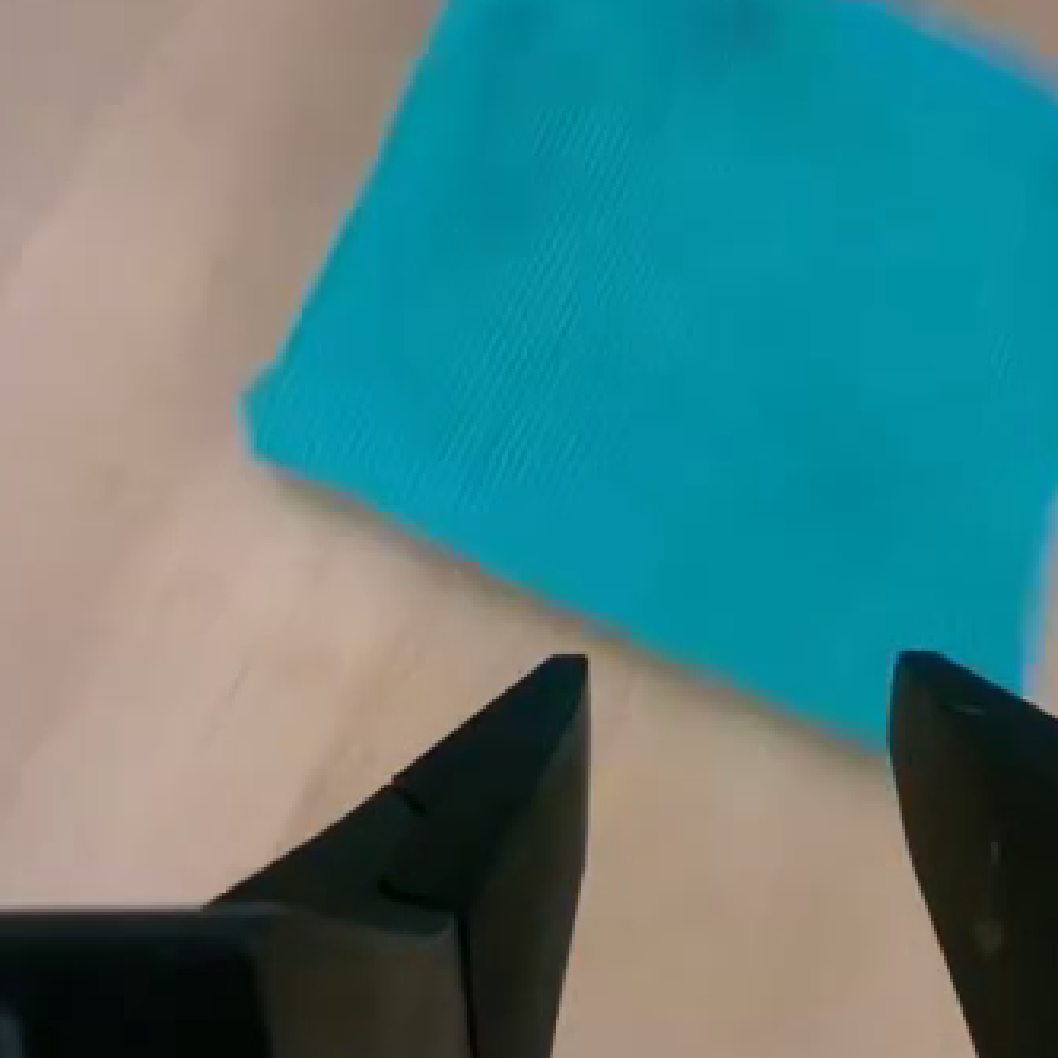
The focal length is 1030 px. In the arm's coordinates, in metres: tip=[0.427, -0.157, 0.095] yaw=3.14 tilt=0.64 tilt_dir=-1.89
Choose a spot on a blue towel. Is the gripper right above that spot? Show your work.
Blue towel: at (700, 363)
Spot straight below the gripper: (590, 757)
Gap right in the picture ≈ 0.019 m
Gap up in the picture ≈ 0.076 m
Picture right, in the arm's axes = (cos(yaw), sin(yaw)) = (cos(3.14), sin(3.14)) = (-1.000, 0.002)
Picture up, in the arm's axes = (-sin(yaw), cos(yaw)) = (-0.002, -1.000)
Move = gap right · picture right + gap up · picture up = 0.019 · (-1.000, 0.002) + 0.076 · (-0.002, -1.000) = (-0.019, -0.076) m
Target = tip + move = (0.427, -0.157) + (-0.019, -0.076) = (0.408, -0.233) m
Distance to move = √((-0.019)² + (-0.076)²) = 0.078 m
Lined up (within 0.02 m)? 0.078 ≥ 0.02, so no
